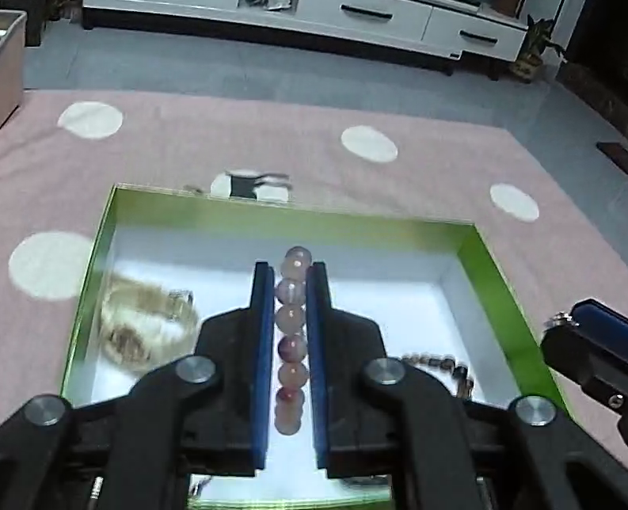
(1) Is it the case that pixel 378,147 is closer to the camera than pixel 159,262?
Solution: no
(2) what's the real distance pixel 159,262 to pixel 206,449
(Unit: centimeters)
Solution: 30 cm
(3) Kindly provide the distance between pixel 561,30 and pixel 386,1. (Unit: centimeters)
Solution: 138 cm
(4) Say the depth of pixel 351,34. (Unit: centimeters)
Solution: 186 cm
(5) If I'm looking through this camera, how far away is pixel 386,1? (Unit: centimeters)
Solution: 179 cm
(6) does pixel 331,68 sit closer to the lens than pixel 206,449 does
Solution: no
(7) What's the camera depth reading for pixel 561,30? (Unit: centimeters)
Solution: 243 cm
